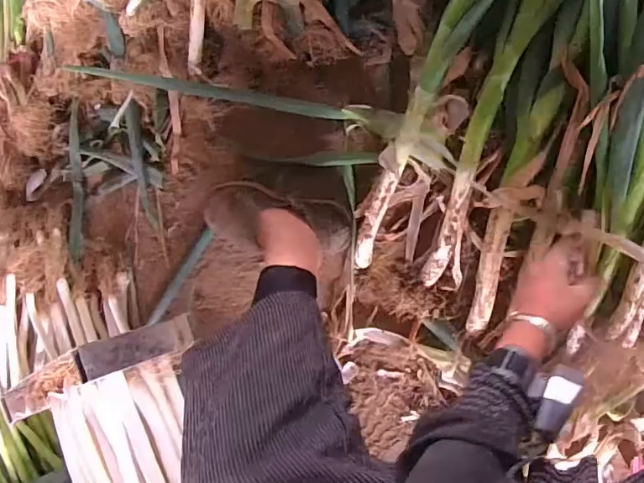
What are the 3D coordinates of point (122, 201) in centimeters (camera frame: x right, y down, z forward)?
(-41.5, -8.5, 99.4)

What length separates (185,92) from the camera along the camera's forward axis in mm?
849

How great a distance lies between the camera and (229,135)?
86.9 cm

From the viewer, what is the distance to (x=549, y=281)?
1.563ft

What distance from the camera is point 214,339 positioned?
602 millimetres

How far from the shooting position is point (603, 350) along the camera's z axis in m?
0.553

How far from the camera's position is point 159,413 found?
639mm

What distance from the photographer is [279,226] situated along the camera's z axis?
67.7 cm

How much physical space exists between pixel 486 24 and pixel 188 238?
1.869 feet

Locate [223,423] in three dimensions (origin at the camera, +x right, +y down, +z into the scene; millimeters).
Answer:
(-109, 169, 491)

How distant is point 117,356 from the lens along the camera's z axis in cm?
58.7

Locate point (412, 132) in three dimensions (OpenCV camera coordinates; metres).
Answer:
(0.107, -0.135, 0.632)

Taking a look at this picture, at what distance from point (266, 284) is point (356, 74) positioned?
1.092 feet

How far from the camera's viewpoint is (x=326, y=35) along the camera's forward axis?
0.723 m

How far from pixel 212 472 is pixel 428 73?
49.3 cm
